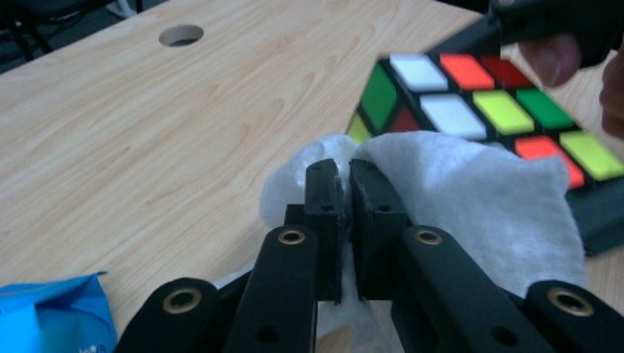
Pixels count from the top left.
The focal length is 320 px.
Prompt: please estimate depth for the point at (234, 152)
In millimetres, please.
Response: 250 mm.

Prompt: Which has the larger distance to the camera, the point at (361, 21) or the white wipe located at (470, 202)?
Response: The point at (361, 21).

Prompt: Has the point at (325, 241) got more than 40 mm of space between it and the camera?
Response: Yep.

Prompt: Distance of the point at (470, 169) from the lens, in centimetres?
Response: 7.5 cm.

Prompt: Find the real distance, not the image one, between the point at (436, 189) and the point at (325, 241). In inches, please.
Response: 1.2 in.

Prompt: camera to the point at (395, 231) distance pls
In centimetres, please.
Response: 7.5 cm.

